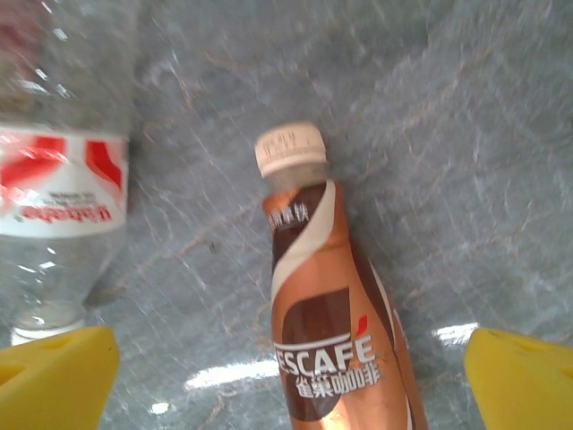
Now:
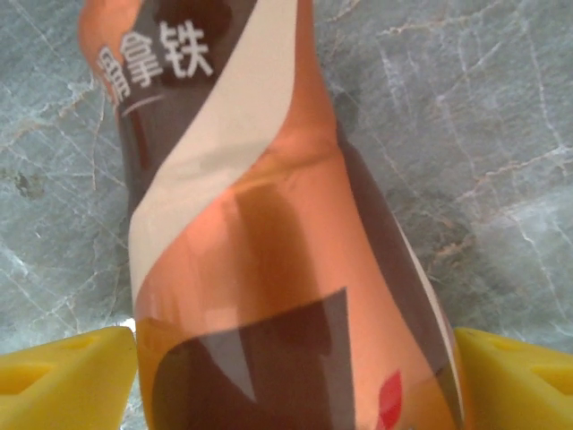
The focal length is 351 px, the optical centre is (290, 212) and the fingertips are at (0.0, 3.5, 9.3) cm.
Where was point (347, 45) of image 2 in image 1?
[359, 196]
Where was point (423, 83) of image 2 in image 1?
[394, 212]
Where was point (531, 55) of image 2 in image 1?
[444, 202]
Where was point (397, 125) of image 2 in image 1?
[383, 230]
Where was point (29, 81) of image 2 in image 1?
[223, 204]
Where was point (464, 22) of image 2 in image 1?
[411, 188]
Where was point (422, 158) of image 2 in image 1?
[396, 246]
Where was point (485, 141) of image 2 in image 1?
[427, 239]
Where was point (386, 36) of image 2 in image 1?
[377, 193]
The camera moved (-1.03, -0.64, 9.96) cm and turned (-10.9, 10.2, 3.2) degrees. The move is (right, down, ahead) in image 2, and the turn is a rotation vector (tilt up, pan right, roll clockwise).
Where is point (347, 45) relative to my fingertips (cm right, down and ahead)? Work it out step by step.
In image 1: (359, 196)
Lens distortion: small
Corrected for the turn = (359, 196) rotated by (10.9, -10.2, -3.2) degrees = (294, 126)
Disparity in y = 126 - 45 = 81 px
Pixels from centre = 126 - 212 = -86 px
Depth = (focal length × move down - pixels from centre × move ahead) / disparity = (351 × (-0.64) - (-86) × 9.96) / 81 = (-224.64 - (-856.56)) / 81 = 631.92 / 81 = 7.8 cm
Right of the camera = (x - centre x) × depth / focal length = (347 - 290) × 7.8 / 351 = 1.3 cm
Down from the camera = (y - centre y) × depth / focal length = (45 - 212) × 7.8 / 351 = -3.7 cm
Offset = (right, down, depth) - fingertips = (1.3, -3.7, 7.8) - (0.0, 3.5, 9.3) = (1.3, -7.2, -1.5) cm
Between the fingers? no
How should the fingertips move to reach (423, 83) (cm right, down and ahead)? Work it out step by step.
In image 1: (394, 212)
Lens distortion: small
Corrected for the turn = (394, 212) rotated by (10.9, -10.2, -3.2) degrees = (328, 141)
Disparity in x = 328 - 423 = -95 px
Pixels from centre = 328 - 290 = 38 px
Depth = (focal length × move right - pixels from centre × move ahead) / disparity = (351 × (-1.03) - 38 × 9.96) / (-95) = (-361.53 - 378.48) / (-95) = -740.01 / (-95) = 7.8 cm
Right of the camera = (x - centre x) × depth / focal length = (423 - 290) × 7.8 / 351 = 3.0 cm
Down from the camera = (y - centre y) × depth / focal length = (83 - 212) × 7.8 / 351 = -2.9 cm
Offset = (right, down, depth) - fingertips = (3.0, -2.9, 7.8) - (0.0, 3.5, 9.3) = (3.0, -6.4, -1.5) cm
Between the fingers? no
